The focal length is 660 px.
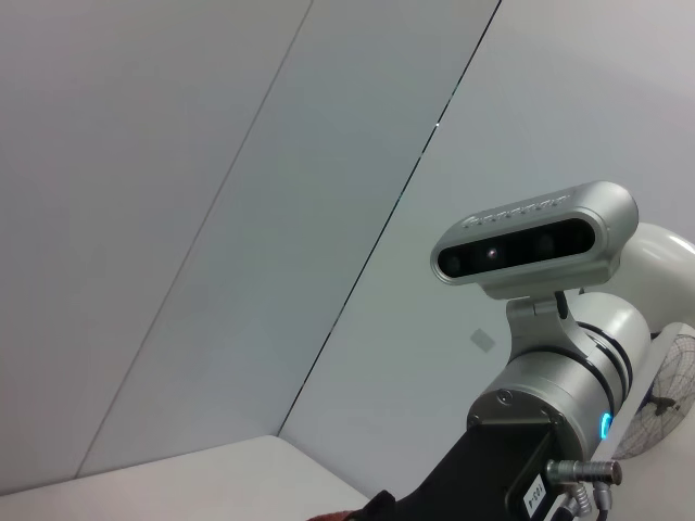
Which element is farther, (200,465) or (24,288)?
(200,465)

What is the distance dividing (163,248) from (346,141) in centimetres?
27.5

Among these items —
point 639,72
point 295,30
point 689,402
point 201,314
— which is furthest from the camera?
point 689,402

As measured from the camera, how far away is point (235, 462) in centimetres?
79.6

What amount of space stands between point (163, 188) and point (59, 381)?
0.569 ft

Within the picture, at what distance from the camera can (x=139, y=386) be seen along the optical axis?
0.623 metres

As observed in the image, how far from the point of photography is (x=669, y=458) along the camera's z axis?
8.580 feet

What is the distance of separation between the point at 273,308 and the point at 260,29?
34.0cm

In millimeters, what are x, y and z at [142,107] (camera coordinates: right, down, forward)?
(-141, -111, 476)

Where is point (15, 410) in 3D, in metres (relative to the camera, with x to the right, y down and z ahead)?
(-0.243, 0.110, 0.500)

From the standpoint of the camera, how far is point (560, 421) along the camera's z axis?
328 millimetres

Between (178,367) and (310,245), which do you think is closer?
(178,367)

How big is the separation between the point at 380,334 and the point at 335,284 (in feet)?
0.331

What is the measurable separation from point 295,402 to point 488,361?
284 mm

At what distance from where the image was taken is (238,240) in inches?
25.74

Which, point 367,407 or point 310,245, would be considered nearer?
point 310,245

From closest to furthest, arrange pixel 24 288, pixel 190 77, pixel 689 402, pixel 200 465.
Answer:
pixel 24 288, pixel 190 77, pixel 200 465, pixel 689 402

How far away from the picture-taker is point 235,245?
0.652 m

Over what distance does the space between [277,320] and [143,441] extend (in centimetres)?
20.9

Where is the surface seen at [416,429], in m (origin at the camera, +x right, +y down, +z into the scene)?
(0.103, 0.224, 0.896)

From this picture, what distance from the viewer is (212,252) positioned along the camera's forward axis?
625 millimetres

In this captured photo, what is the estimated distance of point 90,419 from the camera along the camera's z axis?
0.582 meters

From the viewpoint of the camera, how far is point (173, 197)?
0.544m
